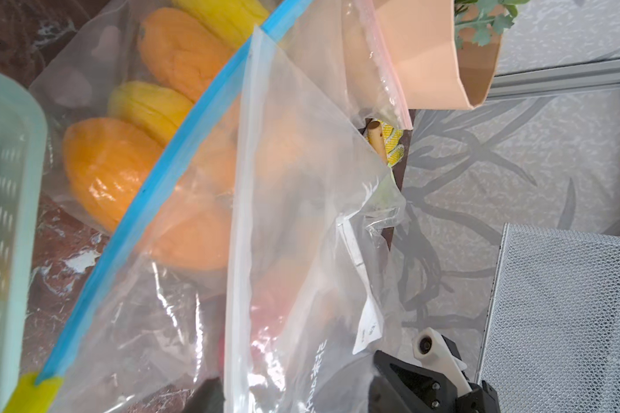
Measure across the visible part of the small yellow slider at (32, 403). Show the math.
Actual span ≈ 1.0 cm
Endpoints: (13, 394), (46, 411)
Span in pixels = sqrt((46 - 13)^2 + (411 - 394)^2) = 37 px
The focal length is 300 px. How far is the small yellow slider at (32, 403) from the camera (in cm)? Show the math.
Depth = focal length * actual span / span in pixels = 300 * 1.0 / 37 = 8.1 cm
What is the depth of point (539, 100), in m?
0.567
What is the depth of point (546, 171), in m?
0.550
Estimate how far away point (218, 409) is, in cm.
9.3
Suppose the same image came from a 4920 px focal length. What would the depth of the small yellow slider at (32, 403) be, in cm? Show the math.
Depth = focal length * actual span / span in pixels = 4920 * 1.0 / 37 = 133.0 cm
